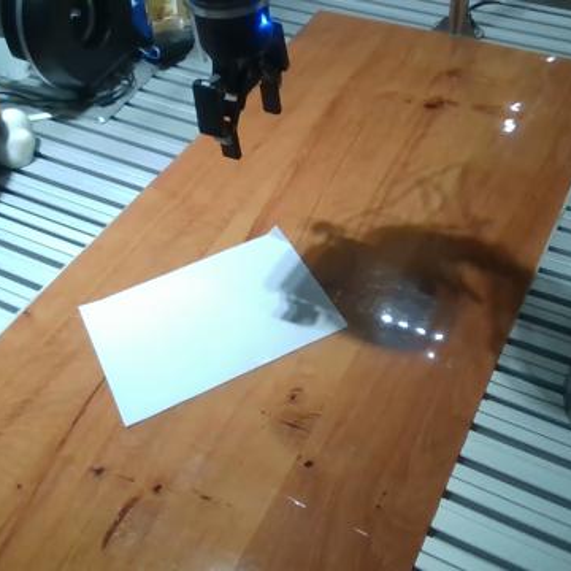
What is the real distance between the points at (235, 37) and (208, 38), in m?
0.030
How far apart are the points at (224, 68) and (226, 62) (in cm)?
0.8
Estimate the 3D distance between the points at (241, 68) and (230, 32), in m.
0.054
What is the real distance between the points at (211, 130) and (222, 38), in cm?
9.4
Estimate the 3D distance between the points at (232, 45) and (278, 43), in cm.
10.2
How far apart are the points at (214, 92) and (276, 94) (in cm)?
12.9
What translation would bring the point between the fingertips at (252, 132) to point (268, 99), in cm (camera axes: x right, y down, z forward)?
1.7, -4.2, 1.3
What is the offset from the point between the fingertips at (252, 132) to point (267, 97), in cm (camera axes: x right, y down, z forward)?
1.5, -4.3, 1.2
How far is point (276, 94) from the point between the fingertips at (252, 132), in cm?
5.2
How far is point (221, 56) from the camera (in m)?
0.729
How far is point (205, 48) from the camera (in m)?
0.736
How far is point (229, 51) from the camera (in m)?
0.723
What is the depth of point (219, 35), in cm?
71.2
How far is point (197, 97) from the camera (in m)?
0.738
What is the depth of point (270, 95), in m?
0.848
